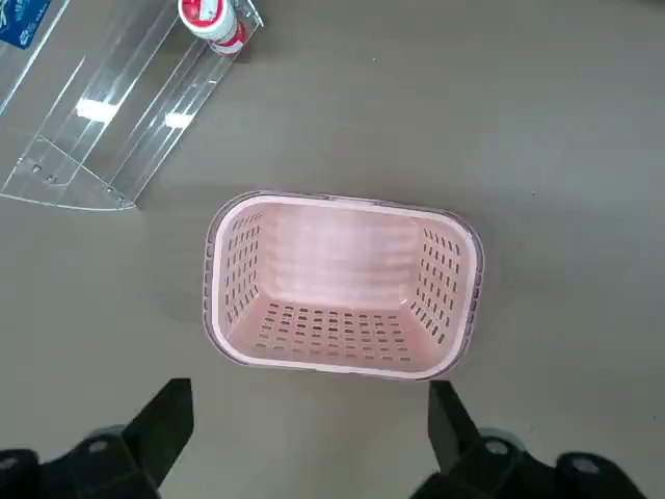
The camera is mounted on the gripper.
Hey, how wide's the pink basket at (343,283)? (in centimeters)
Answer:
20
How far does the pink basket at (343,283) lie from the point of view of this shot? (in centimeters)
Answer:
61
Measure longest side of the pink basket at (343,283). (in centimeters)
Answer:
30
